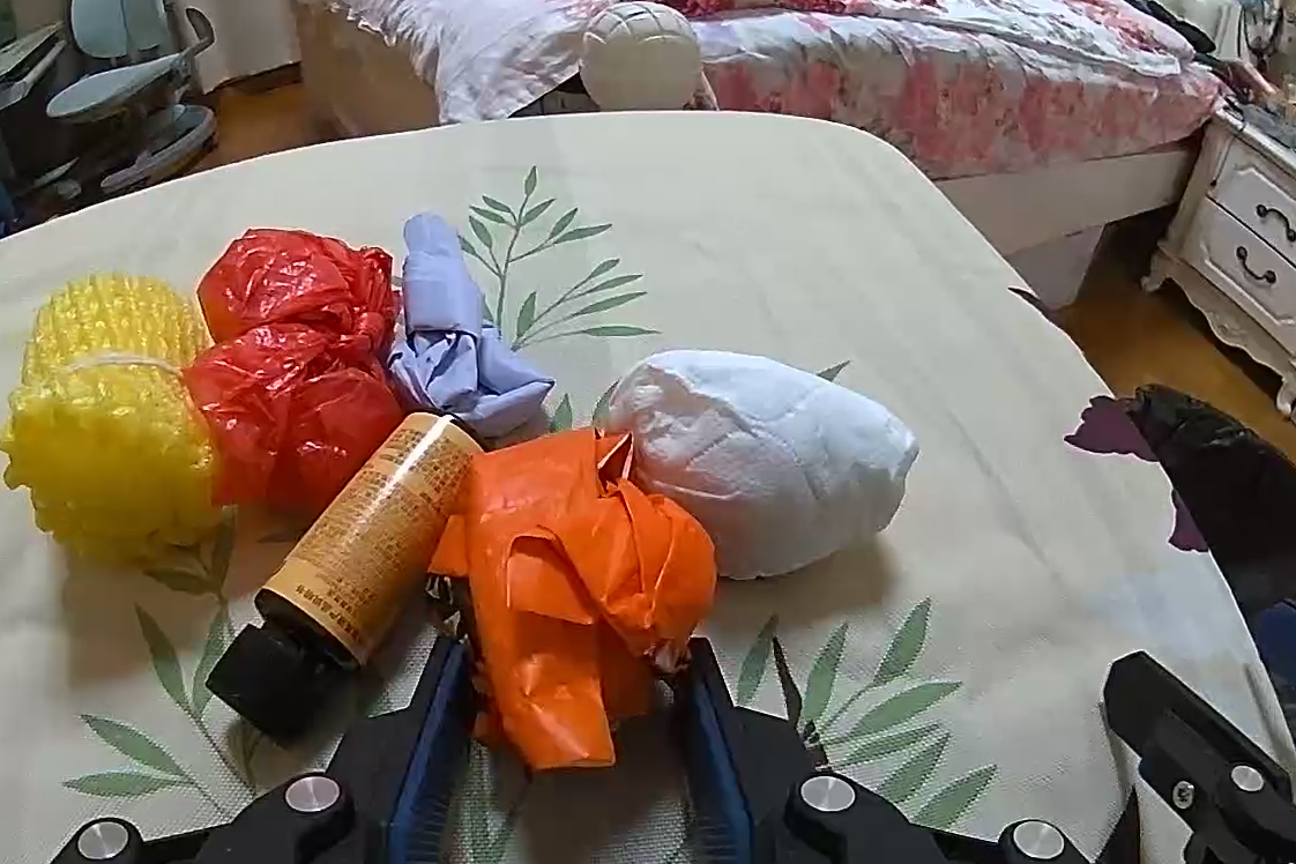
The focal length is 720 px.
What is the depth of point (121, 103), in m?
1.546
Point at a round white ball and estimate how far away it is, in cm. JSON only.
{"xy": [639, 49], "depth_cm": 43.2}
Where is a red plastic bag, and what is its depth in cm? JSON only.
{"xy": [292, 393], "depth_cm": 13.4}
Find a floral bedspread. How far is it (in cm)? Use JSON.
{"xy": [966, 49], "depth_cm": 61.4}
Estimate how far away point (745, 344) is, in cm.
18.7
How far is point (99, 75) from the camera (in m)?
1.568
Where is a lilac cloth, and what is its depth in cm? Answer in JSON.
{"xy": [453, 366], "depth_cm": 15.7}
